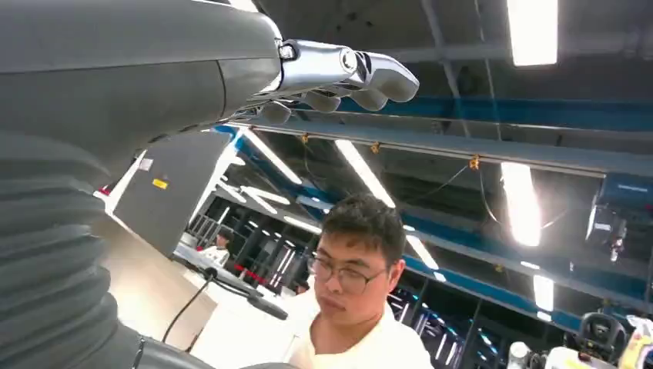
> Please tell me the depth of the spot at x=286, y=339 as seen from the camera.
Around 0.594 metres
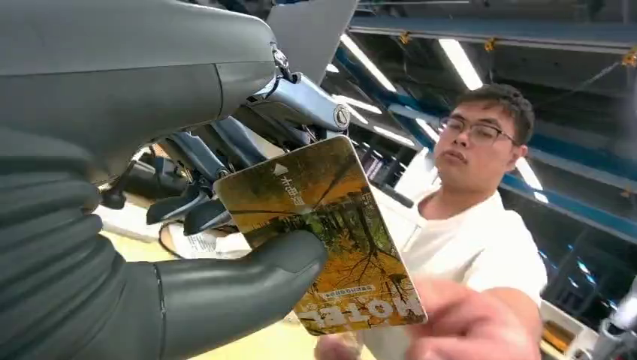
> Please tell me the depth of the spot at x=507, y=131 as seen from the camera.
Around 0.645 metres
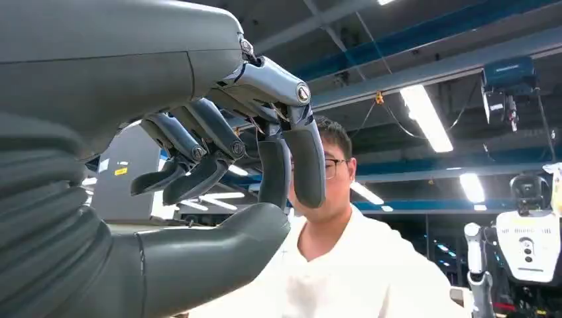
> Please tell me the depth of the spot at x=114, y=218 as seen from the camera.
Around 0.630 metres
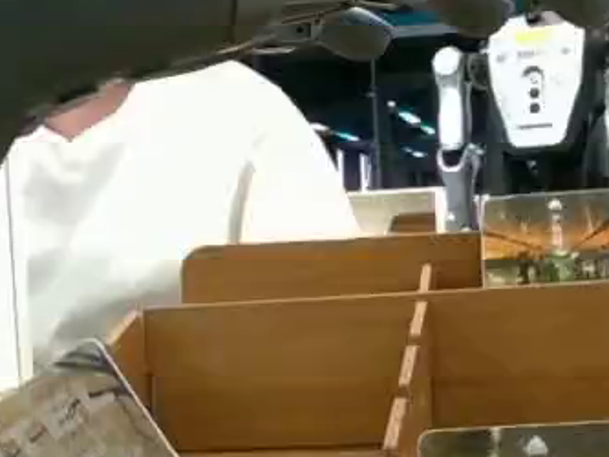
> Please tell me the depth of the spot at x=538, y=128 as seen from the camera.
Around 1.989 metres
